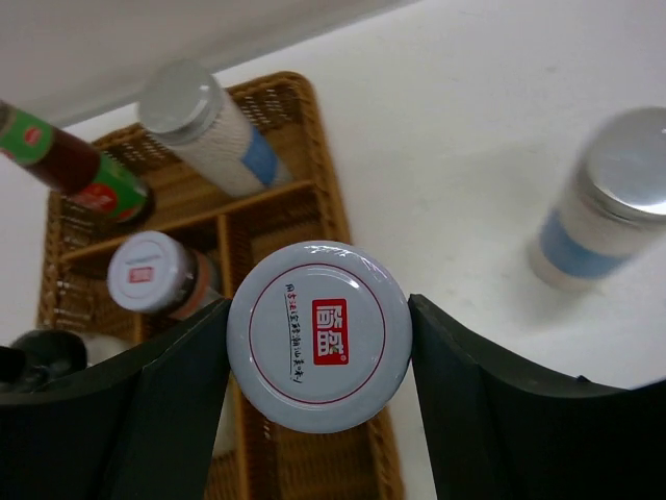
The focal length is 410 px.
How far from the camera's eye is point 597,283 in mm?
313

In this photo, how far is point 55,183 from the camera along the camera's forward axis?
0.35m

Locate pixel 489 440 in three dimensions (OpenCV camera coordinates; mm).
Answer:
(26, 31, 69)

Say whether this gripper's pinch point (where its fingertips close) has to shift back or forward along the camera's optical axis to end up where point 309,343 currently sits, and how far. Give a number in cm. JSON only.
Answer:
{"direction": "back", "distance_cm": 1.8}

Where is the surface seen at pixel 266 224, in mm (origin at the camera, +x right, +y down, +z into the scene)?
(-64, -27, 387)

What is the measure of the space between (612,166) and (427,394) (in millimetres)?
153

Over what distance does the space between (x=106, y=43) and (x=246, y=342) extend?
512 mm

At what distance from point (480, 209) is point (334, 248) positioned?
258 mm

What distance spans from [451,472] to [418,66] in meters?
0.41

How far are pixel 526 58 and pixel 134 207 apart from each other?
1.366ft

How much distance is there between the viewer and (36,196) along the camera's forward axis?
511 mm

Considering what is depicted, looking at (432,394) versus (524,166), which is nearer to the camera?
(432,394)

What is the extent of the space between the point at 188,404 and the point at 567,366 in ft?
0.96

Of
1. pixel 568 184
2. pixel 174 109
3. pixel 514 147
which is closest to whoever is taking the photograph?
pixel 568 184

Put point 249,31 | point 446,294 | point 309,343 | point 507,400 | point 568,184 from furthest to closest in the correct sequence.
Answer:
point 249,31 → point 446,294 → point 568,184 → point 309,343 → point 507,400

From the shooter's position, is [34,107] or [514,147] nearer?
[514,147]

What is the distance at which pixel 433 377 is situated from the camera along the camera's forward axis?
10.9 cm

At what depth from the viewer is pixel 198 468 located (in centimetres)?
10.7

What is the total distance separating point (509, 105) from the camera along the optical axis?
38.2 centimetres

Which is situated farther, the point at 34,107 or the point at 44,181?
the point at 34,107

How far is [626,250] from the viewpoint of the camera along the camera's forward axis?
0.22 meters

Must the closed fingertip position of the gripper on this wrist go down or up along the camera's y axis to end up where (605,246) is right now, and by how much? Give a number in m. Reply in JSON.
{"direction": "up", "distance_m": 0.023}

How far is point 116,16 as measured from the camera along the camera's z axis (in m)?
0.46

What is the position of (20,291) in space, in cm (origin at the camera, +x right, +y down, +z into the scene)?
(-36.3, 4.3, 46.7)

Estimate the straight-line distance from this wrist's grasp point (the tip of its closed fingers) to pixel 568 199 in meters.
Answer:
0.16

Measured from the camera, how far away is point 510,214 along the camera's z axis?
0.35 m

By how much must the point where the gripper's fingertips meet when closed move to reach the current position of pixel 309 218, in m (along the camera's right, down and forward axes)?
(-0.019, -0.052, 0.234)
